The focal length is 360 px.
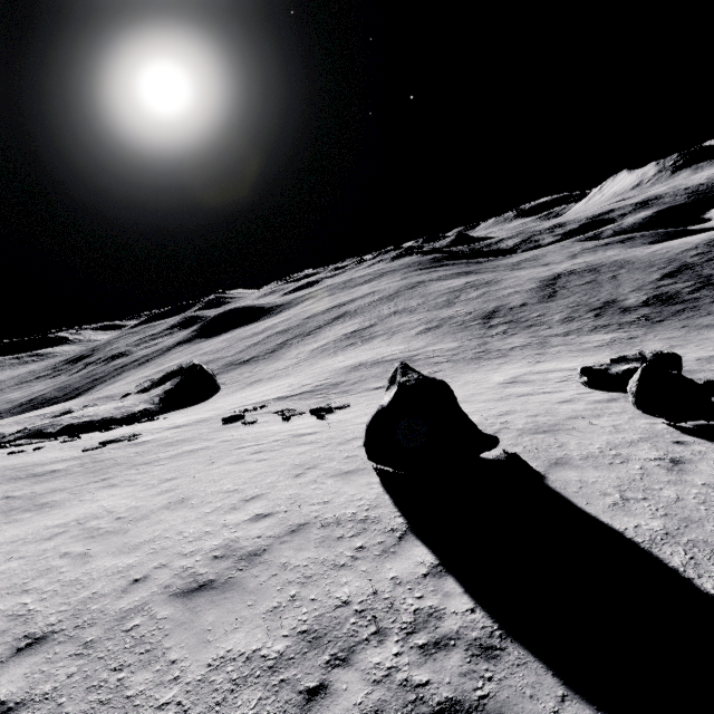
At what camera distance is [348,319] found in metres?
73.6

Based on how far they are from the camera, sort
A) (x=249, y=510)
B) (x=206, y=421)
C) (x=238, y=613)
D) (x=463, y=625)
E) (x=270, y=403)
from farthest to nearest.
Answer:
(x=270, y=403) > (x=206, y=421) > (x=249, y=510) > (x=238, y=613) > (x=463, y=625)

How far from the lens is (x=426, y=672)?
3.96m

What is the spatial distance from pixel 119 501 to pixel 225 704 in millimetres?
7909

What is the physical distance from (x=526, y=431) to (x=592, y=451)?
2252 millimetres

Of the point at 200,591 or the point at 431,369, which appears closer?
the point at 200,591

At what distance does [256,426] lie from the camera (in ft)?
57.3

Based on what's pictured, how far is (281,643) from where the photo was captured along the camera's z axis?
4.61 m

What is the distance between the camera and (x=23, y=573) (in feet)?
23.4

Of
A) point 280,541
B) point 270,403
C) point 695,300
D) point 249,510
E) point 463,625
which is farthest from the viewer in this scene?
point 695,300

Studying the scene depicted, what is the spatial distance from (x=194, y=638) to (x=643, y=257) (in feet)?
209

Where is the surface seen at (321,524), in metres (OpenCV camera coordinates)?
(-0.69, 3.29, 6.99)

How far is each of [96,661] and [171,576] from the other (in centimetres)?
148

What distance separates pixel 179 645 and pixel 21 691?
1.92 meters

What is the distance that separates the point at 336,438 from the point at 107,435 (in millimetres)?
18890

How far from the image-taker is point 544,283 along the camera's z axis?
50.9 meters

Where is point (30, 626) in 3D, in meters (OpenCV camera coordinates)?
(-5.13, 4.24, 5.62)

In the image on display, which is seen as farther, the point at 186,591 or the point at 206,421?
the point at 206,421

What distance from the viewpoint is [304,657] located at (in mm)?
4359

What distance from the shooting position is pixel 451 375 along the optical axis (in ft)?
76.3

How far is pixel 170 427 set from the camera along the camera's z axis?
21.8 metres

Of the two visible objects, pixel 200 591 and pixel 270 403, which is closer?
pixel 200 591

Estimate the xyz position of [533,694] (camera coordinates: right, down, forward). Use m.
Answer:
(1.77, 3.38, 3.58)
